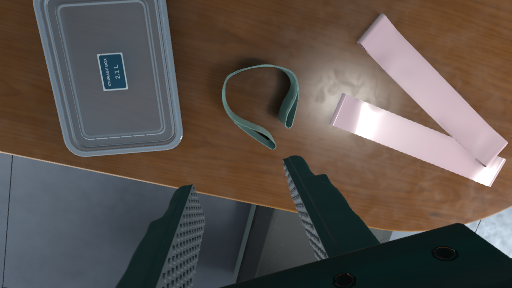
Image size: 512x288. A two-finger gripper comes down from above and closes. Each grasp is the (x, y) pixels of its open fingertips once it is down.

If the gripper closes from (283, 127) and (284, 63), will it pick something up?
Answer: Yes

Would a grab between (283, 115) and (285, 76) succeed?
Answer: No

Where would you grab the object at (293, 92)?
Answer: [[277, 96], [303, 92]]

